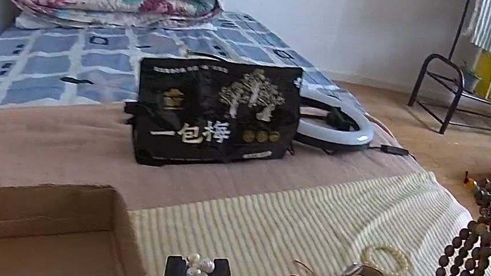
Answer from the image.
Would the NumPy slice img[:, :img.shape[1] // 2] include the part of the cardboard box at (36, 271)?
Yes
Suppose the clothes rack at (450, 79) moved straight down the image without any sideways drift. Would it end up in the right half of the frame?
Yes
